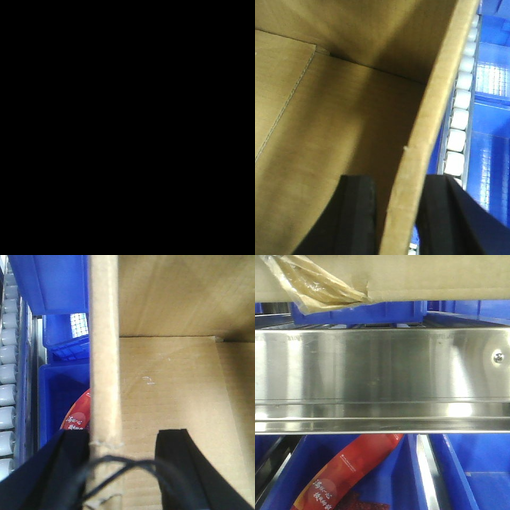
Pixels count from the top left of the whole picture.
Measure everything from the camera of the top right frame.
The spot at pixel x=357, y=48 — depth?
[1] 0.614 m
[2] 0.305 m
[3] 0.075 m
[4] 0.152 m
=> [2] 0.305 m
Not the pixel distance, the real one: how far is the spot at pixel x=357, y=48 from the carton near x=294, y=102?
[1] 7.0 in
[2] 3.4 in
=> [2] 3.4 in
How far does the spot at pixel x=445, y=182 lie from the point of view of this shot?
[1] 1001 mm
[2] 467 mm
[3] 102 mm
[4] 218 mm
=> [3] 102 mm
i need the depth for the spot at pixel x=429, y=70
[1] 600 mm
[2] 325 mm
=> [2] 325 mm
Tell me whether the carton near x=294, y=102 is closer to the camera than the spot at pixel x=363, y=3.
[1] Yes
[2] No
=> [2] No
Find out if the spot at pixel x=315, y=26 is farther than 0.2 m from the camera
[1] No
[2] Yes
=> [2] Yes
